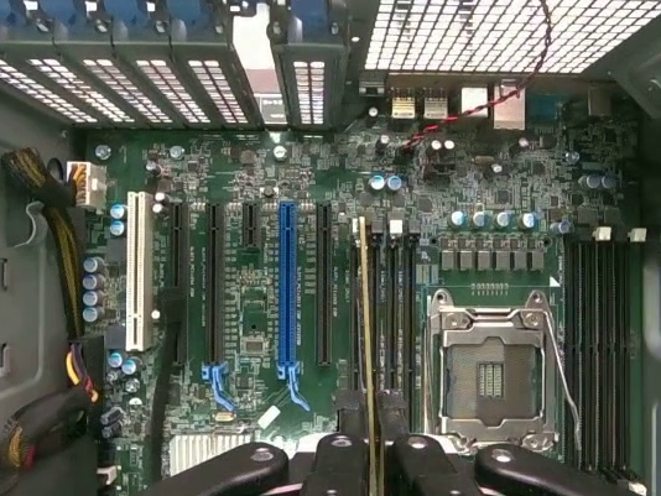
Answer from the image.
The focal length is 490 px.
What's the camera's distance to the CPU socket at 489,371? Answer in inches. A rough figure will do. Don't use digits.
eleven inches

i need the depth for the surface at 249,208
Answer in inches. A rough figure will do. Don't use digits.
eleven inches

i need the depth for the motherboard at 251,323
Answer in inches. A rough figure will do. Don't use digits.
eleven inches

